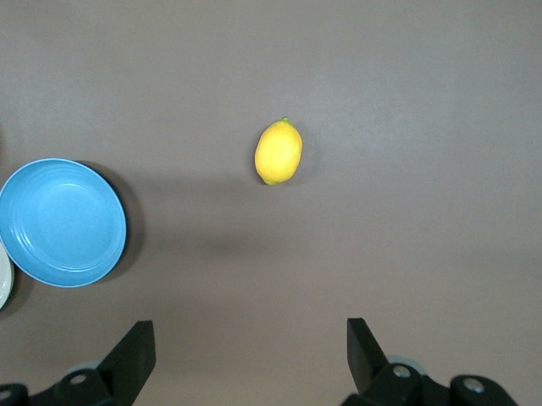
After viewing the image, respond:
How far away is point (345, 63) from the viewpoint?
45.9 centimetres

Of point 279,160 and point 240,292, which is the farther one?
point 240,292

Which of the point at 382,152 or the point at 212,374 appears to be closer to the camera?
the point at 382,152

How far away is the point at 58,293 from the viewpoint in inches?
20.95

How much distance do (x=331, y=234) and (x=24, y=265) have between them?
48.0 cm

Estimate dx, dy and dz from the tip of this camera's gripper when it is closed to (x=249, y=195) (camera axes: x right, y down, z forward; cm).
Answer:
(-2.5, -7.3, 33.1)

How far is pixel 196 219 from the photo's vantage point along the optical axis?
0.504 m

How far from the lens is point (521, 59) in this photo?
0.447 meters

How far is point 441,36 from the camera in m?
0.447

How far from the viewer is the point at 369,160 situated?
478 millimetres

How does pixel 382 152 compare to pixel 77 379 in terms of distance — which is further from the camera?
pixel 382 152

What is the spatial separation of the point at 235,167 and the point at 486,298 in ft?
1.426

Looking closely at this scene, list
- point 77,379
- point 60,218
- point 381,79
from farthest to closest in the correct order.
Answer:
1. point 60,218
2. point 381,79
3. point 77,379

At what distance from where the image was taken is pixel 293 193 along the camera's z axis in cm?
49.1

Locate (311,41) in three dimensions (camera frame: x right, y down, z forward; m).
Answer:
(0.053, -0.229, 0.456)

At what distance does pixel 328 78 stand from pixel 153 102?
256mm

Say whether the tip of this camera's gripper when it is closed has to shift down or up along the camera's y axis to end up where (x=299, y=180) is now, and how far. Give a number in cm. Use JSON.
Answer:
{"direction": "up", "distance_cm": 9.5}

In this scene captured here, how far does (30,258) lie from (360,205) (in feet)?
1.695

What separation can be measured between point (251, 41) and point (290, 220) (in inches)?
10.40

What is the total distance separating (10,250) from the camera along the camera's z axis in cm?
50.1

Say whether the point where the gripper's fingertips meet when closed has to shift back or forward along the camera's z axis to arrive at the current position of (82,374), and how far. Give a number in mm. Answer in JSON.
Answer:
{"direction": "back", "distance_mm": 59}

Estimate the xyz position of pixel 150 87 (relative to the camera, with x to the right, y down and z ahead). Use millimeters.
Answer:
(-179, -171, 476)

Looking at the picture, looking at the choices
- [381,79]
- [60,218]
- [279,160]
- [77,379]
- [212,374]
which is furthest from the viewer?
[212,374]

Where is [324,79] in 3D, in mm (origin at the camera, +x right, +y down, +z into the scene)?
(73, -178, 464)

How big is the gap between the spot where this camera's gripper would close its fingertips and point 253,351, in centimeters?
41.2

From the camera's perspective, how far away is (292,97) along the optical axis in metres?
0.470

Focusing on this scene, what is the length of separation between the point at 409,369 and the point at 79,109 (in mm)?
543
